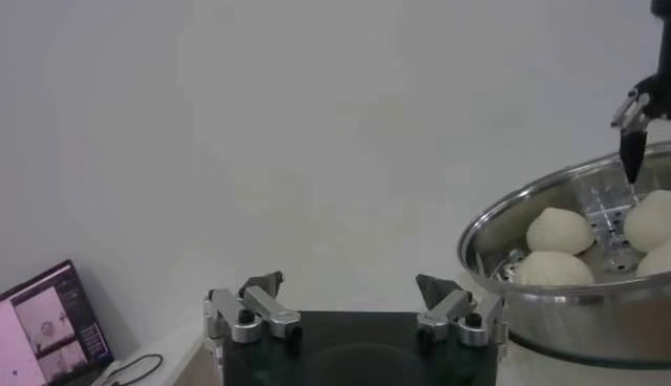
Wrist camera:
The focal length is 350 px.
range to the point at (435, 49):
65.8 centimeters
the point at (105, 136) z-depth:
73.1 centimeters
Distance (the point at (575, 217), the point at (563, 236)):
3.2 centimeters
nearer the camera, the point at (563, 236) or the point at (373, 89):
The point at (563, 236)
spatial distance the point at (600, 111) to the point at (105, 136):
99.6 centimeters
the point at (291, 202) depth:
73.1 centimeters
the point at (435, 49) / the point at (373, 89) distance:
13.8 centimeters
